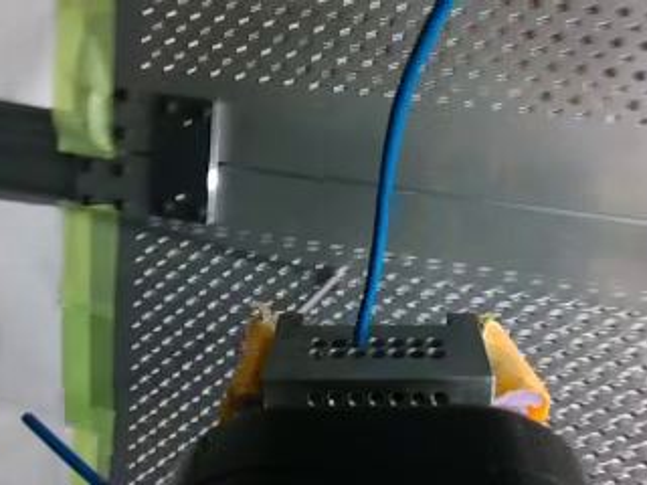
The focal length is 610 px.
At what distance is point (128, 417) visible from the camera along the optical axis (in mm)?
576

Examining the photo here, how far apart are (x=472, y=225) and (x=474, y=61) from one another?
120 mm

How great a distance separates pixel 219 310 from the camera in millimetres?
531

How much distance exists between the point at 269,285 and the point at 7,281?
0.825ft

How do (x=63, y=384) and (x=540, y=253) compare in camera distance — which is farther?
(x=63, y=384)

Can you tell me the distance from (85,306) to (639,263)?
0.47 metres

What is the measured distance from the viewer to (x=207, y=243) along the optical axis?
522mm

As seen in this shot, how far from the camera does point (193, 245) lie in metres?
0.53

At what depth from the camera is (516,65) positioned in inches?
17.11

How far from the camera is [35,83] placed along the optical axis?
1.725 ft

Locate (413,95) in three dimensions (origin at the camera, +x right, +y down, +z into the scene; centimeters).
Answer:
(6.7, -11.0, 45.5)

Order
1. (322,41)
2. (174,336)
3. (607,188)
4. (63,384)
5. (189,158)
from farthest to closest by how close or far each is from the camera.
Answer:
1. (63,384)
2. (174,336)
3. (189,158)
4. (322,41)
5. (607,188)

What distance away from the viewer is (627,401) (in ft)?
1.50

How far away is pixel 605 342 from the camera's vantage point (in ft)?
1.49

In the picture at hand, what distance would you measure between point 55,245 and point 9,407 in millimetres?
177

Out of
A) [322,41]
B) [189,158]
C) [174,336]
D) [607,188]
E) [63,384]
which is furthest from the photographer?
[63,384]

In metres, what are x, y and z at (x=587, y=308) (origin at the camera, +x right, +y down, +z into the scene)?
(0.201, 0.050, 0.452)

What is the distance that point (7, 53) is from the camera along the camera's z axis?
0.53 m

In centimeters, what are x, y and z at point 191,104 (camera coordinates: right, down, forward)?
(-10.5, -11.0, 49.7)

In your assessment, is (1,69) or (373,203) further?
(1,69)

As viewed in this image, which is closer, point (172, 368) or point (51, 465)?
point (172, 368)

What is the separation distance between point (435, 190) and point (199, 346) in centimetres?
24.8

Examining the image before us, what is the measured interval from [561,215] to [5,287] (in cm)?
49.2
